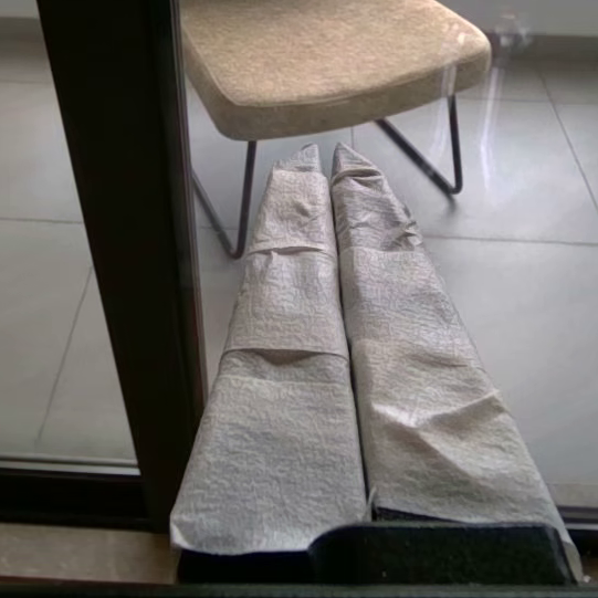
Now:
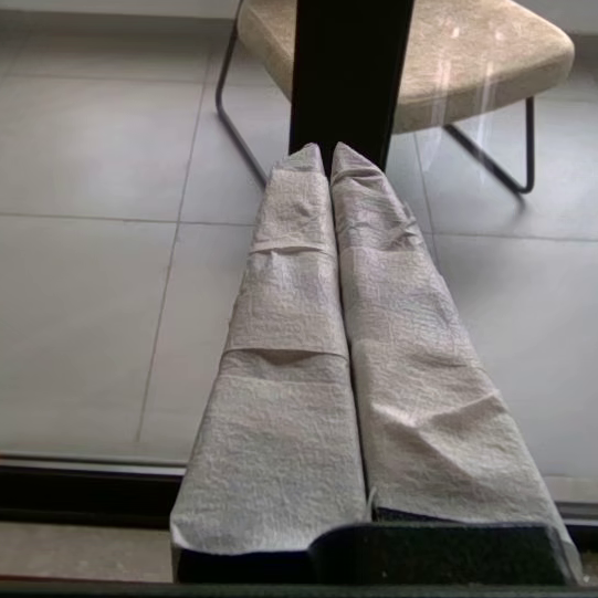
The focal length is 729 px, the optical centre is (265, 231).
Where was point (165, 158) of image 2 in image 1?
hidden
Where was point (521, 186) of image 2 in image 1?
[451, 186]
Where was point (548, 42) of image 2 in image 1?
[463, 41]
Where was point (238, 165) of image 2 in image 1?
hidden
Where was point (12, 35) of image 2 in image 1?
out of view
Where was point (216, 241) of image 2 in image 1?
hidden
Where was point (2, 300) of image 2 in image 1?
out of view
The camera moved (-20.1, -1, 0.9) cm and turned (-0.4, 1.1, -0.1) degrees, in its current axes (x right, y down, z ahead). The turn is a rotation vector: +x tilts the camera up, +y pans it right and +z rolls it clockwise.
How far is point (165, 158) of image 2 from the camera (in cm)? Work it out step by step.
Match in image 1: hidden, so can't triangulate
Depth by eye ≈ 179.5 cm
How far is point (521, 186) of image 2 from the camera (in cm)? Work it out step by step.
Match in image 1: (451, 186)
Lens distortion: small
Without the rotation = (451, 186) rotated by (0.4, -1.1, 0.1) degrees = (436, 181)
Shift in x = 436 - 521 = -85 px
Pixels from centre = 436 - 265 = 171 px
Depth = (focal length × move right - pixels from centre × move ahead) / shift = (729 × (-20.1) - 171 × 0.9) / (-85) = (-14652.9 - 153.9) / (-85) = -14806.8 / (-85) = 174.2 cm
